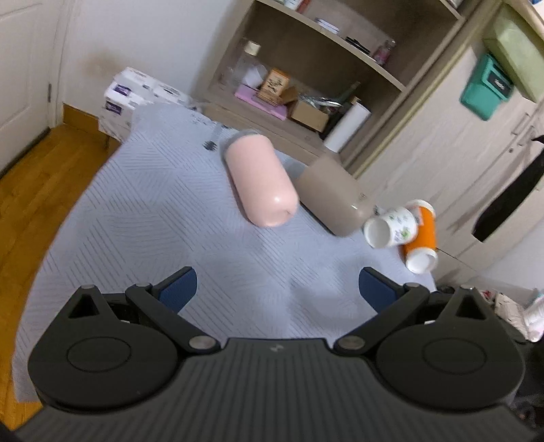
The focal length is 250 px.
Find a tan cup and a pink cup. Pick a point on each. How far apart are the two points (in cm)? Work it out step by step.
Tan cup: at (332, 197), depth ≈ 32.3 cm
Pink cup: at (258, 185), depth ≈ 26.8 cm
Offset across the image ≈ 9.1 cm
Depth offset = 32.3 - 26.8 = 5.5 cm
Distance = √(offset across the image² + depth offset²) = √(9.1² + 5.5²) = 10.6 cm
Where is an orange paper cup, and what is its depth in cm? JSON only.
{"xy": [422, 241], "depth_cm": 40.6}
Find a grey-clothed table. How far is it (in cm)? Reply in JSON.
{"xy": [143, 218], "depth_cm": 21.8}
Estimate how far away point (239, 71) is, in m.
0.73
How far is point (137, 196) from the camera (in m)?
0.23
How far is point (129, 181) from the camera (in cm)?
23.4
